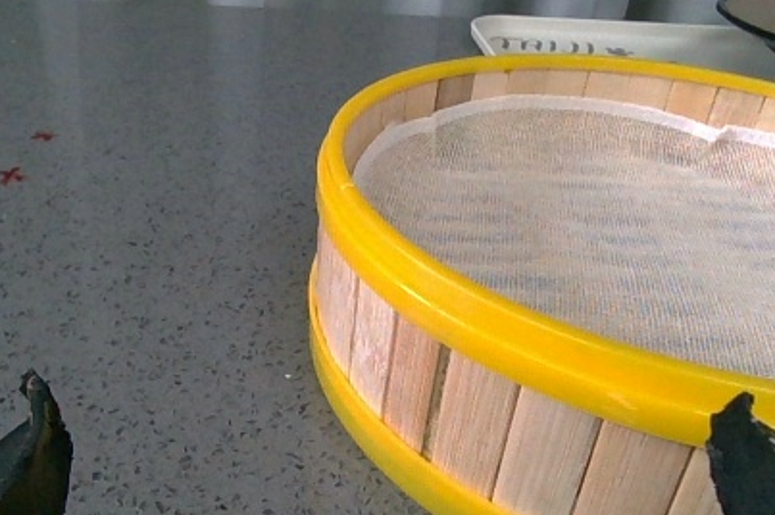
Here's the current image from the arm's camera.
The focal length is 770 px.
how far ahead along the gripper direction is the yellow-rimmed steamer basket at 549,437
4.9 centimetres
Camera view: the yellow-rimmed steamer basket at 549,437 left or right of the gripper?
Right
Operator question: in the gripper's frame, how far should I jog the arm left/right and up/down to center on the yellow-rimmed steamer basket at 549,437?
4.2 centimetres right, then 4.4 centimetres down
